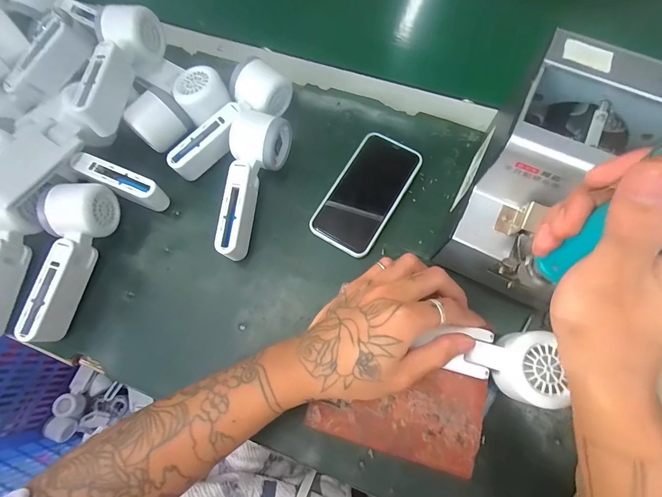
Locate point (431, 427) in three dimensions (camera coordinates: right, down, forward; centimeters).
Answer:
(8.4, 15.0, 28.7)

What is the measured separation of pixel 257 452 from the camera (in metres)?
0.46

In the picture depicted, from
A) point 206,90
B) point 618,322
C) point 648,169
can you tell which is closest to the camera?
point 648,169

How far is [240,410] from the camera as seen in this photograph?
0.828 feet

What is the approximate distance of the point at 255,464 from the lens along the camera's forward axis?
0.45m

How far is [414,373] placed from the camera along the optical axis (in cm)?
25.9

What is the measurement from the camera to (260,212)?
1.287ft

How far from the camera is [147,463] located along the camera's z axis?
0.814 feet

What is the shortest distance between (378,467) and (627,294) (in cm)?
25.3

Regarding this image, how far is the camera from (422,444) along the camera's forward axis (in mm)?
284

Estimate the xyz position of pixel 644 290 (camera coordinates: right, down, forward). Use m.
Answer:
(0.148, 0.020, 0.161)

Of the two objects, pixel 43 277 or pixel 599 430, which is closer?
pixel 599 430

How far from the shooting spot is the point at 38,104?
42.5 centimetres

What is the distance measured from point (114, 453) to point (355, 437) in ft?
0.61

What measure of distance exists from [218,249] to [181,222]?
83 mm

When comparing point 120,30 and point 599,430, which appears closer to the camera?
point 599,430

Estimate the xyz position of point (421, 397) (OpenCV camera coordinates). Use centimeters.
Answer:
(7.8, 12.8, 29.4)

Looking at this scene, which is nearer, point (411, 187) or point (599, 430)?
point (599, 430)

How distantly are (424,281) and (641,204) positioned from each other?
154 millimetres

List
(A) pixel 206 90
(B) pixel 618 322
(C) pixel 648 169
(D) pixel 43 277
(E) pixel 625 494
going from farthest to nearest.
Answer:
(A) pixel 206 90, (D) pixel 43 277, (E) pixel 625 494, (B) pixel 618 322, (C) pixel 648 169

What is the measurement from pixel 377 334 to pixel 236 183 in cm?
21.7

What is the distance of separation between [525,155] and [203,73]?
34.1cm

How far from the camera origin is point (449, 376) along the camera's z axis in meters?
0.29
